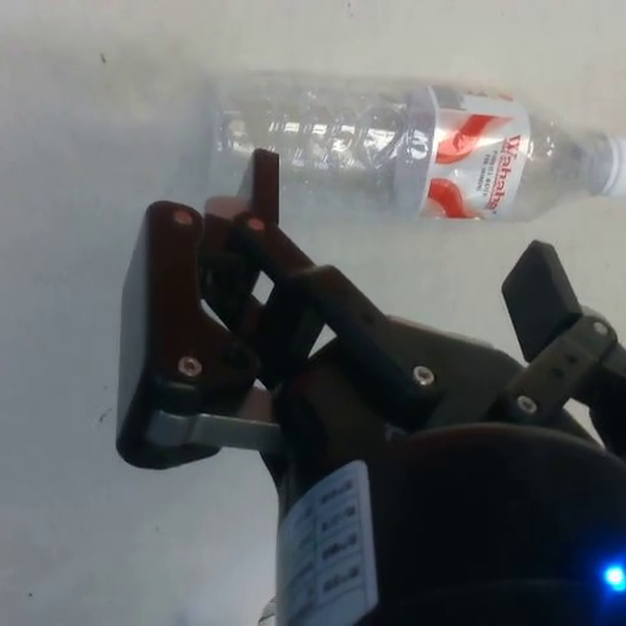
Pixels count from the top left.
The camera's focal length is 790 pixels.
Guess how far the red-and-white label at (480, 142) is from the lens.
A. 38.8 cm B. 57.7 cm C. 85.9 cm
A.
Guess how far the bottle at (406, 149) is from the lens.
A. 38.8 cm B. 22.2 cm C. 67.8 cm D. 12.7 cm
A.
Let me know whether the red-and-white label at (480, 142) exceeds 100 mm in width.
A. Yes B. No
B.
